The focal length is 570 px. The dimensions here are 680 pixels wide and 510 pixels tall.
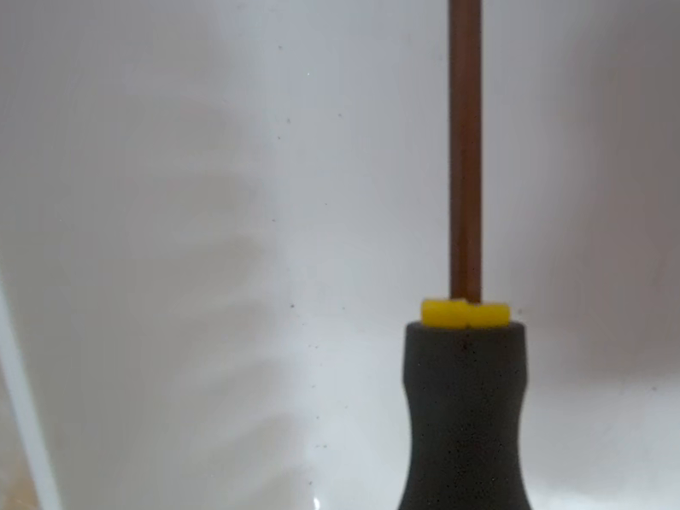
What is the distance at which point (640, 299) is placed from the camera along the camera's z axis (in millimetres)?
113

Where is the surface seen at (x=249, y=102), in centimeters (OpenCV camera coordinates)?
(-2.0, -3.3, 15.1)

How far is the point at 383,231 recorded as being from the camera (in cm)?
14.0

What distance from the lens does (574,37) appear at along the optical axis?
115 mm

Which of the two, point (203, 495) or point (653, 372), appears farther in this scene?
point (203, 495)

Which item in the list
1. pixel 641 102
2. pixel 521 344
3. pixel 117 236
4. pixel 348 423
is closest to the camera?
pixel 521 344

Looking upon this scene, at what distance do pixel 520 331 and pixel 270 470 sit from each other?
0.315 feet

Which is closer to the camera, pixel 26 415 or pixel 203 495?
pixel 26 415

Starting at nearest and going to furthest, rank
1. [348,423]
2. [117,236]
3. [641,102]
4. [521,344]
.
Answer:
1. [521,344]
2. [641,102]
3. [117,236]
4. [348,423]

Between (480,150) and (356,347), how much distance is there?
0.251 ft

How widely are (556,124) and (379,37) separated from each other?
4.4 cm

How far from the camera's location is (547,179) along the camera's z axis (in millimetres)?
121

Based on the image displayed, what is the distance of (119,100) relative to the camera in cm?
13.4

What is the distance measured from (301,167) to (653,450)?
0.10 meters

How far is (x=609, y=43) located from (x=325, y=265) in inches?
3.14

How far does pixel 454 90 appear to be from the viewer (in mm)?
82

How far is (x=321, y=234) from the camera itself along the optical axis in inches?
5.84

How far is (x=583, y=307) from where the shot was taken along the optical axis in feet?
0.39

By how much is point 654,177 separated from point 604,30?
0.095 ft

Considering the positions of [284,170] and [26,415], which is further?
[284,170]

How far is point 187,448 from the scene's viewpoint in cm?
13.8

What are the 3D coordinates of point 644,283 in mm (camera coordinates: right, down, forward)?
(65, 5, 113)

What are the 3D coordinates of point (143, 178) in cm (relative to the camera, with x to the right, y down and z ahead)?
(-4.0, -1.4, 13.7)
